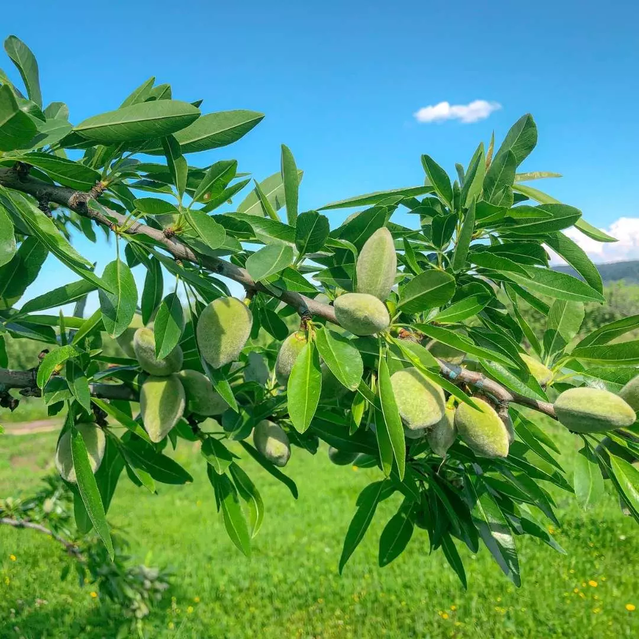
**Give me the depth of the thick woody branch at pixel (x=493, y=388). (in inches)**
Around 17.4 inches.

**Estimate depth: the narrow green leaf at pixel (x=89, y=489). (in inches)**
About 17.8 inches from the camera.

**Please estimate how far the thick woody branch at pixel (x=493, y=388) lies from the unripe green almond at pixel (x=377, y=264). (in inches)**
Looks like 3.5 inches.

**In three-dimensional space, how far apart are the point at (x=200, y=137) and the narrow green leaf at pixel (x=89, y=489), in inches?**
Just about 7.3 inches.

